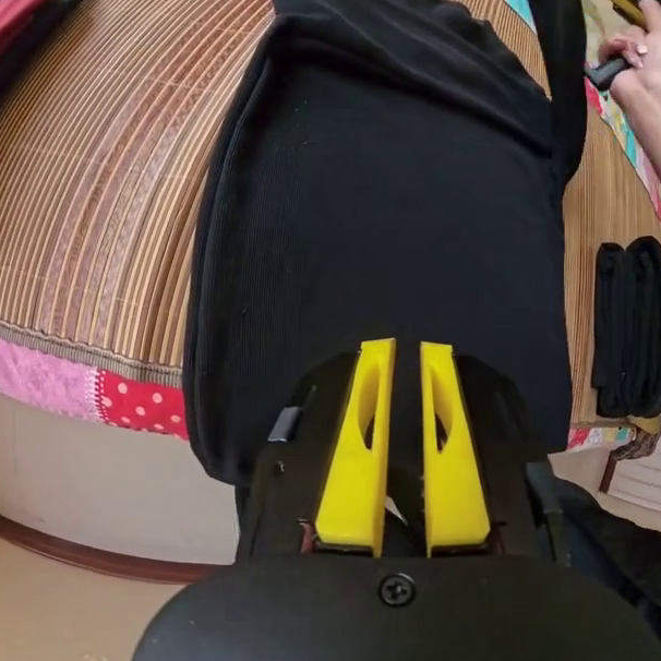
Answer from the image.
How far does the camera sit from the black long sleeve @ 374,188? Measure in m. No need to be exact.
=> It's about 0.27m away.
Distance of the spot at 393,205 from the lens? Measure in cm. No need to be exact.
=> I'd say 27cm.
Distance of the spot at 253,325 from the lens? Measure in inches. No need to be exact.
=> Maybe 9in.
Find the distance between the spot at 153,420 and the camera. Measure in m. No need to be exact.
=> I'd estimate 0.22m.
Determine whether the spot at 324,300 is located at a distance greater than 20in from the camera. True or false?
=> False
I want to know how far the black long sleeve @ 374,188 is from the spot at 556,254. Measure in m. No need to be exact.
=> I get 0.31m.
